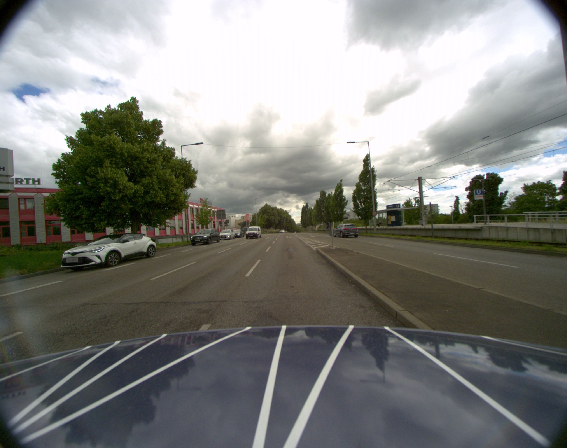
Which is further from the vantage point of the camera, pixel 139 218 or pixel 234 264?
pixel 139 218

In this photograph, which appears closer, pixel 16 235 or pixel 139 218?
pixel 139 218

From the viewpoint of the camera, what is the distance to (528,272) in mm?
5963

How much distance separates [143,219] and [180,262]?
38.2ft

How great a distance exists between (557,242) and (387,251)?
10970 mm

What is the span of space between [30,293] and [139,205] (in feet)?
29.5

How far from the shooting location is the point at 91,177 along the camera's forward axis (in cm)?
1397

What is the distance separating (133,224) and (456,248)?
22956 millimetres

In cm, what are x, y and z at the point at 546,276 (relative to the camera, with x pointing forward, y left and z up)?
(558, -733, -140)

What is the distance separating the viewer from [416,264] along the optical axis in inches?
309

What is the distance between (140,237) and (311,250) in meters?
9.90

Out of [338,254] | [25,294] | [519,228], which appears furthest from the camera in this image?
[519,228]

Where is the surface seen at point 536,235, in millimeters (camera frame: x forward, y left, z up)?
(13308, -16831, -600)

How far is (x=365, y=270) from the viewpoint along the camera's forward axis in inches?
251

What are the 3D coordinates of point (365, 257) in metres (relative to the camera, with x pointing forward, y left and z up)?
(8.78, -3.58, -1.38)

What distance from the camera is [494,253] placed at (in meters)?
9.42

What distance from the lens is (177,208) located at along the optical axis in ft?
63.5

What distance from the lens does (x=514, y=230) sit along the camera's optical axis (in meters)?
14.5

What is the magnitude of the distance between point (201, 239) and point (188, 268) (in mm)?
12456

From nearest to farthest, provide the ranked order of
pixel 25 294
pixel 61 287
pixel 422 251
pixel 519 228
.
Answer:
pixel 25 294, pixel 61 287, pixel 422 251, pixel 519 228

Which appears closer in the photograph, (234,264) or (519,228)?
(234,264)

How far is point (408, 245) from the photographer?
1333 centimetres

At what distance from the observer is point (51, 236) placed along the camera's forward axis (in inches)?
1009
